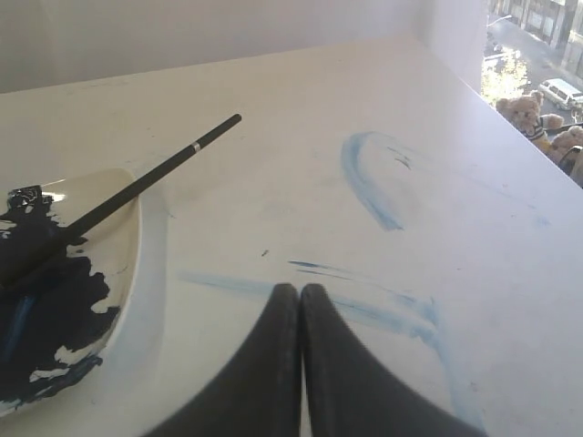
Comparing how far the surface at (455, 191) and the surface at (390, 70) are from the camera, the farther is the surface at (390, 70).
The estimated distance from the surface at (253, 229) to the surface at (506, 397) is 21 cm.
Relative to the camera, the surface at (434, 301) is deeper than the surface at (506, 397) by 5 cm.
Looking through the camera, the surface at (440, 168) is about 41 cm away.
